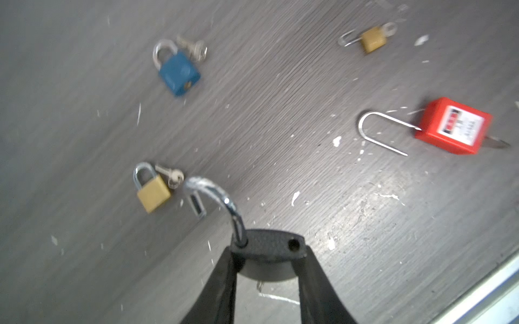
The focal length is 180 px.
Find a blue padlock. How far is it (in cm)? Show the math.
Location: (179, 73)
Edges: (156, 44), (190, 87)
Apparent size = sqrt((190 - 156)^2 + (87 - 44)^2) = 55 px
Physical size ≈ 6.9 cm
Distance from the camera = focal length * physical size / apparent size = 180 * 6.9 / 55 = 22.6 cm
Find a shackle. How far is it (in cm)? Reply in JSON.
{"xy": [141, 165], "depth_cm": 22.0}
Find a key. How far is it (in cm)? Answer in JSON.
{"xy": [197, 49], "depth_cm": 21.7}
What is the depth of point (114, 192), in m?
0.227
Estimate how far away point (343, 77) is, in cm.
20.4
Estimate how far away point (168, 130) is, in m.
0.223
